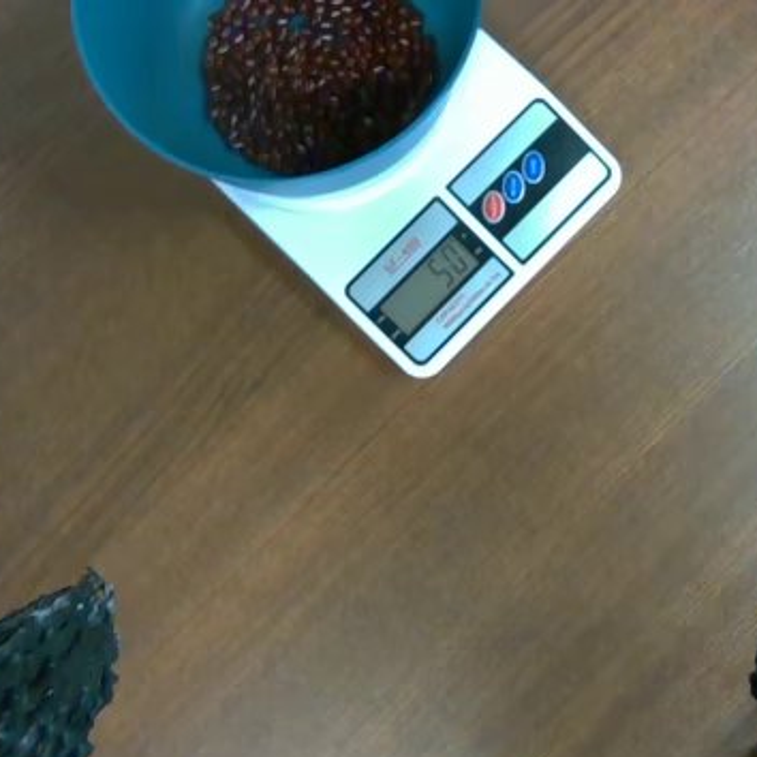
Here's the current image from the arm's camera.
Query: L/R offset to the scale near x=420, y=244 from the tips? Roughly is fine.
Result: Roughly 15 millimeters left for the scale near x=420, y=244.
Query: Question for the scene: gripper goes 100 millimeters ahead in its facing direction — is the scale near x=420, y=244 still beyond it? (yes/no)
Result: Yes.
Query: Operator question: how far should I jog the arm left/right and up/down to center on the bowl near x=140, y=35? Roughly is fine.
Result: 138 millimeters left and 78 millimeters up in the gripper frame.
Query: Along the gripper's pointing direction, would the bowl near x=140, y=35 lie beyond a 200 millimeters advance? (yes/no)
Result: Yes.
